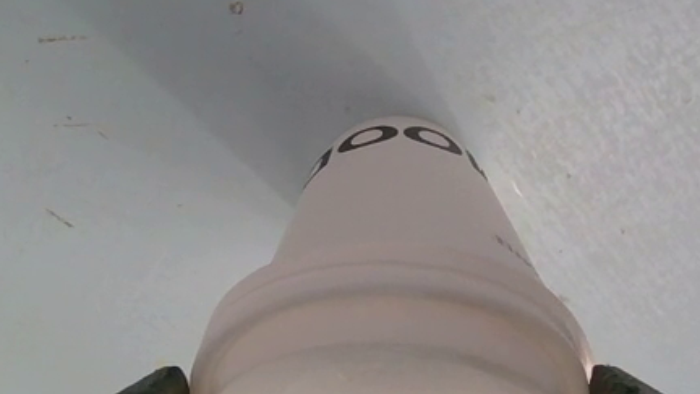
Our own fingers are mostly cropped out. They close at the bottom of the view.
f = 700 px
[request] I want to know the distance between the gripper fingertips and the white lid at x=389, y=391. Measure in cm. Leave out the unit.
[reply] 2.1
